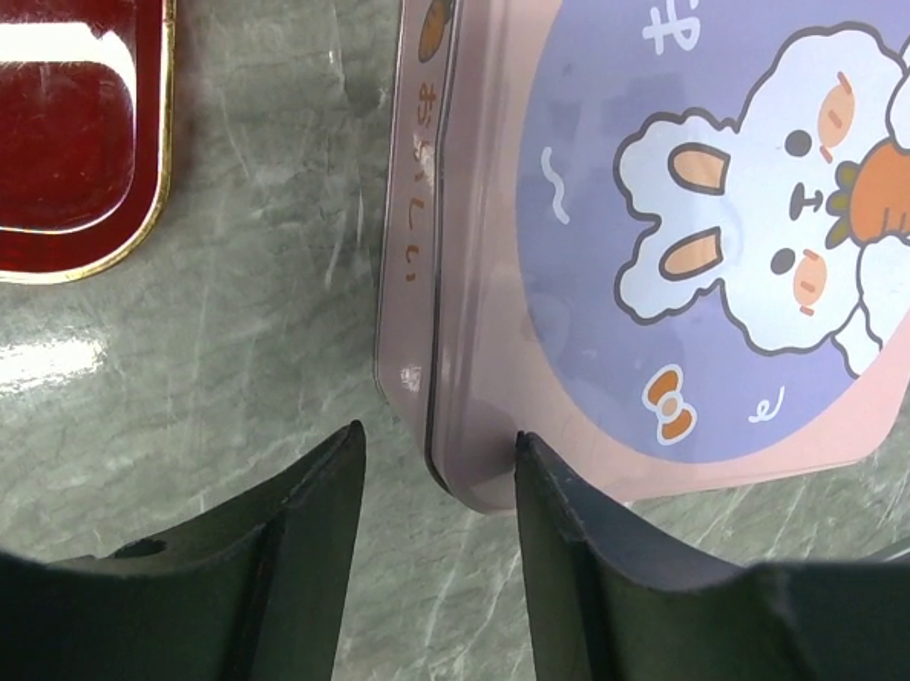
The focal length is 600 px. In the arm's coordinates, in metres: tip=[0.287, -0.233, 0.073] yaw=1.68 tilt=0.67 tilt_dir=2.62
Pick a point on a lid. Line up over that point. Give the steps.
Lid: at (71, 72)
Where the gripper would land: (438, 442)
Gap right in the picture ≈ -0.070 m
Gap up in the picture ≈ 0.085 m
Picture right, in the arm's axes = (cos(yaw), sin(yaw)) = (cos(1.68), sin(1.68)) = (-0.109, 0.994)
Picture up, in the arm's axes = (-sin(yaw), cos(yaw)) = (-0.994, -0.109)
Move = gap right × picture right + gap up × picture up = -0.070 × (-0.109, 0.994) + 0.085 × (-0.994, -0.109) = (-0.077, -0.079) m
Target = tip + move = (0.287, -0.233) + (-0.077, -0.079) = (0.210, -0.312) m
Distance to move = √((-0.077)² + (-0.079)²) = 0.110 m
Lined up before the move (within 0.02 m)? 0.110 ≥ 0.02, so no
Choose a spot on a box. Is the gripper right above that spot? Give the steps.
Box: at (670, 237)
Where the gripper would land: (438, 442)
Gap right in the picture ≈ 0.062 m
Gap up in the picture ≈ 0.048 m
Picture right, in the arm's axes = (cos(yaw), sin(yaw)) = (cos(1.68), sin(1.68)) = (-0.109, 0.994)
Picture up, in the arm's axes = (-sin(yaw), cos(yaw)) = (-0.994, -0.109)
Move = gap right × picture right + gap up × picture up = 0.062 × (-0.109, 0.994) + 0.048 × (-0.994, -0.109) = (-0.054, 0.056) m
Target = tip + move = (0.287, -0.233) + (-0.054, 0.056) = (0.233, -0.177) m
Distance to move = √((-0.054)² + 0.056²) = 0.078 m
Lined up (within 0.02 m)? 0.078 ≥ 0.02, so no
